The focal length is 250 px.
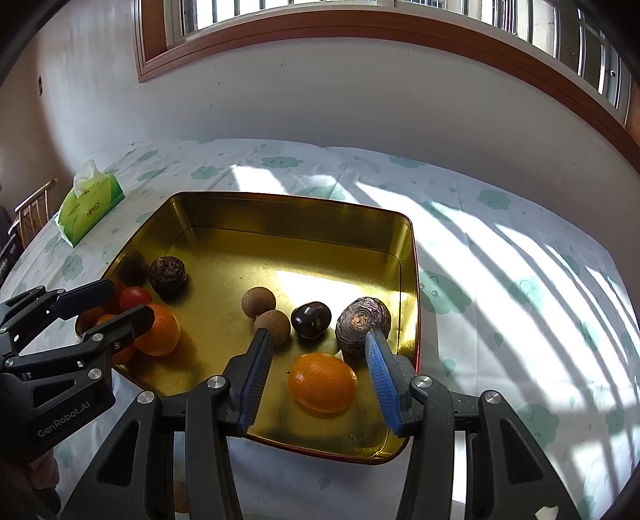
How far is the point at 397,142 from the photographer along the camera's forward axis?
17.94 inches

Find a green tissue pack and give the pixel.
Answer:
[90, 208]

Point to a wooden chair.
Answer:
(31, 211)

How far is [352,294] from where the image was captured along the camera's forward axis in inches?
7.81

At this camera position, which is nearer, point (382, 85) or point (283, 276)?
point (283, 276)

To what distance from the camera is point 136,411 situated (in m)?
0.052

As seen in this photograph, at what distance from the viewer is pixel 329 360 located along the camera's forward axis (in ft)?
0.434

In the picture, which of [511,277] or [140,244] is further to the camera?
[511,277]

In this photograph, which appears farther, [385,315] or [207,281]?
[207,281]

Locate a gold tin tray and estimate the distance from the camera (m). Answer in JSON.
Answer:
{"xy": [414, 280], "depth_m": 0.149}

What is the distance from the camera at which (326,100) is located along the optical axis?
43.9 centimetres

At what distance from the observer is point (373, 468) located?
0.113m

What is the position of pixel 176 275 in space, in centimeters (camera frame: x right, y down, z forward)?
(-12.5, 0.3, 19.0)

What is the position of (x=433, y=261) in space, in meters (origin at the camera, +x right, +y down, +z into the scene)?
(0.112, -0.010, 0.223)

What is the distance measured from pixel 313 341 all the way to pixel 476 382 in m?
0.129

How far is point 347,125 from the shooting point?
0.468m

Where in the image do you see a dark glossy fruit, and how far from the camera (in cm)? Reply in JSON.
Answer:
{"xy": [311, 319], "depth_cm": 16.0}

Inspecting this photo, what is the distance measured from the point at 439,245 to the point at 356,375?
0.162 meters

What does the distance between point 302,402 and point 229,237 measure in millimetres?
180

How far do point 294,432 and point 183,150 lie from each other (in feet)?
1.801

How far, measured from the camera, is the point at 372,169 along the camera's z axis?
1.110 feet
